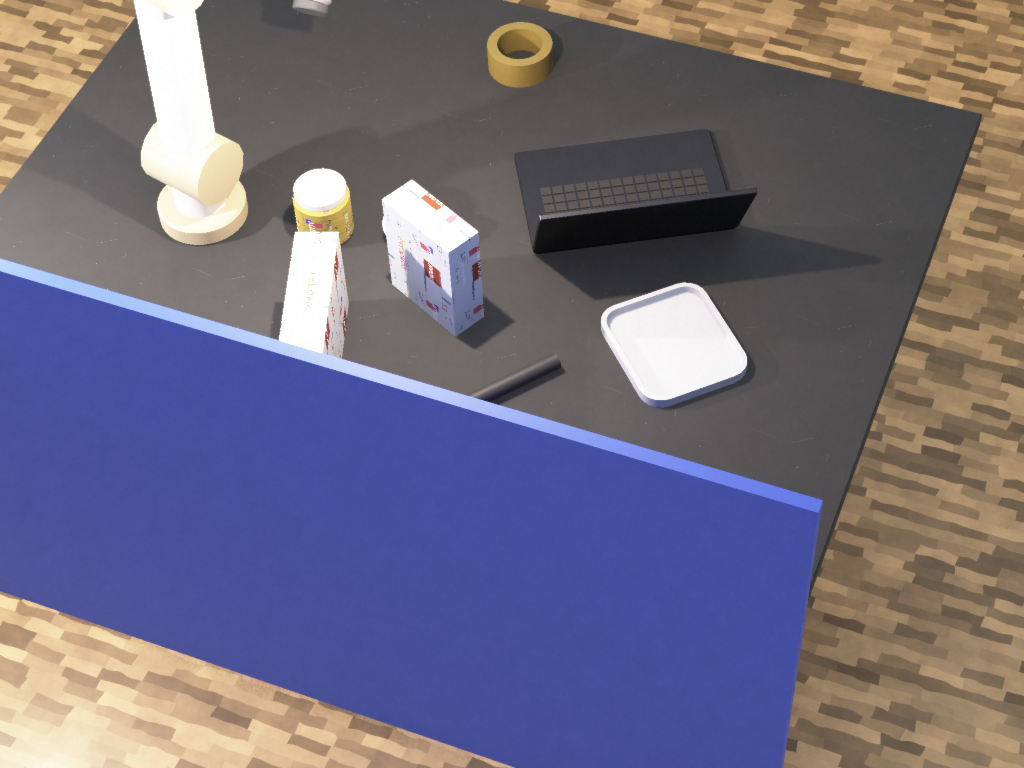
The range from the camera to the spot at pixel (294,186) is 3.10m.
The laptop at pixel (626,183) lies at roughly 3.20m from the camera.
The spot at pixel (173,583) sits 3.26m from the camera.
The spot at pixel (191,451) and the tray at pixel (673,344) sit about 0.73m from each other.
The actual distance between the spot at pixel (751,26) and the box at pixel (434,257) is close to 1.71m.
